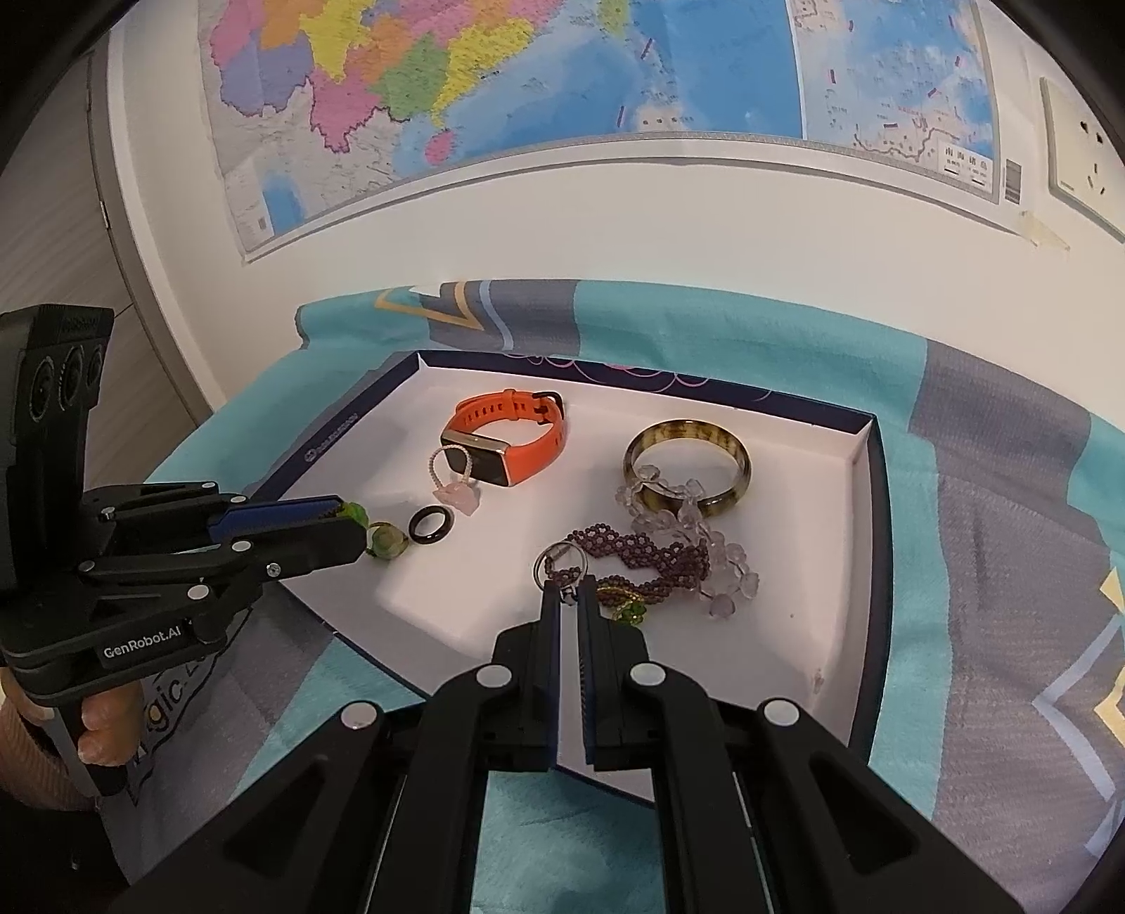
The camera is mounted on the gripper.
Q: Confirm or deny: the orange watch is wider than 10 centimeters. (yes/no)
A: No
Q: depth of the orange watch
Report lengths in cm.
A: 20.4
